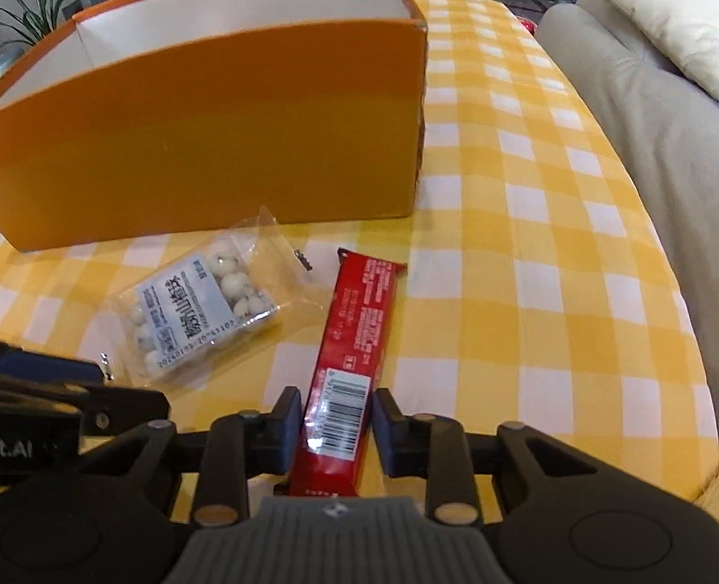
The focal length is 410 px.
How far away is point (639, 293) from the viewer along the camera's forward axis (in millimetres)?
196

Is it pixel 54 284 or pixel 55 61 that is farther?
pixel 55 61

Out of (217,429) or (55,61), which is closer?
(217,429)

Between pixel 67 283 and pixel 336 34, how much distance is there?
212 mm

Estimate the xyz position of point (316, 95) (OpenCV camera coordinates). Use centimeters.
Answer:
(-1.8, -8.5, 16.3)

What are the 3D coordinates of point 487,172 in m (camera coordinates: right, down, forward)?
(0.083, -0.077, 0.249)

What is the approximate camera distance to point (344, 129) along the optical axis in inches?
7.01

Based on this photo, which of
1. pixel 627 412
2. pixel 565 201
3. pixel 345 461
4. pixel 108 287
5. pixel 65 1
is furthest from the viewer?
pixel 65 1

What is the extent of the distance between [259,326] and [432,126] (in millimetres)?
194

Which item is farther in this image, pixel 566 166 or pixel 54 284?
pixel 566 166

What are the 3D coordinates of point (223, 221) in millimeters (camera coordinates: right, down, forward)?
(-77, -40, 223)

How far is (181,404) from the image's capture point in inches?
6.69

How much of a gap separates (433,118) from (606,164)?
0.140 meters

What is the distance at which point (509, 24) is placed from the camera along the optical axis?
0.437 m

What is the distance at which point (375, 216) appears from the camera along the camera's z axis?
227 millimetres

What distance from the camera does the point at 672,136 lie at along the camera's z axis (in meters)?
0.360

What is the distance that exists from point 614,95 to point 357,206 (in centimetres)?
49.6

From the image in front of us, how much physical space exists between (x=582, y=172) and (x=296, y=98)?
208 millimetres

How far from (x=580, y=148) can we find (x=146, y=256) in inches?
12.49

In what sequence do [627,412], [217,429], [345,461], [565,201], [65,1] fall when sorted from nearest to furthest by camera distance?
[217,429]
[345,461]
[627,412]
[565,201]
[65,1]

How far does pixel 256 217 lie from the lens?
8.67 inches

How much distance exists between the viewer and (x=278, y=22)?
0.990 ft

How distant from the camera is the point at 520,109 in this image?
0.298 meters
